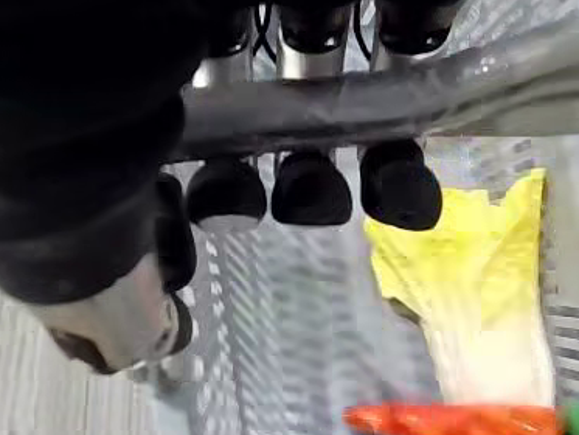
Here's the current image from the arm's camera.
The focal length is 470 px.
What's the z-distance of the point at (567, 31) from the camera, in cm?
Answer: Approximately 9.5 centimetres.
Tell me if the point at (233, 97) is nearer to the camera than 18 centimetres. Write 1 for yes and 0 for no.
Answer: 1
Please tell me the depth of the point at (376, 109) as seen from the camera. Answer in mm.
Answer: Approximately 106 millimetres.
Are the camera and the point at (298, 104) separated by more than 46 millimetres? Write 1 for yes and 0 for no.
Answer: 1
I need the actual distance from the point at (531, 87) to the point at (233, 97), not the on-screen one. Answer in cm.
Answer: Approximately 6.0 centimetres.
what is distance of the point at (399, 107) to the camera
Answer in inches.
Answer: Approximately 4.2 inches.
